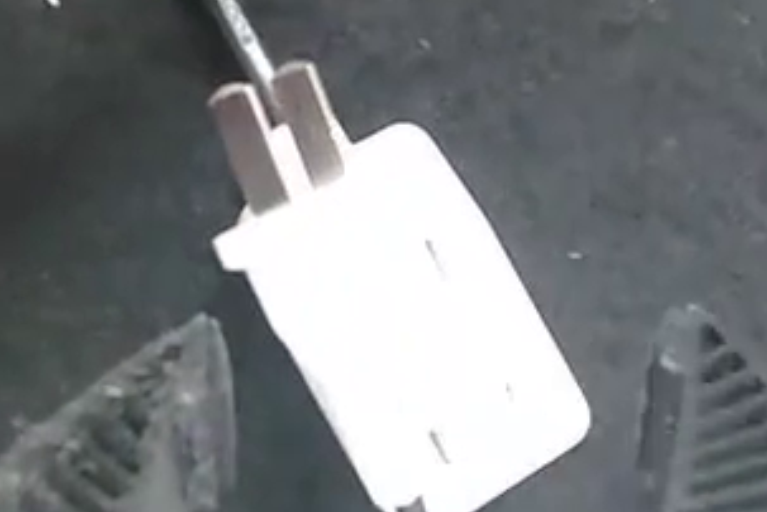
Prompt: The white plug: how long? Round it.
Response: 0.06 m

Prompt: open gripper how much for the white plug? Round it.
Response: 0.03 m

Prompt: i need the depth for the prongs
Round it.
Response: 0.15 m

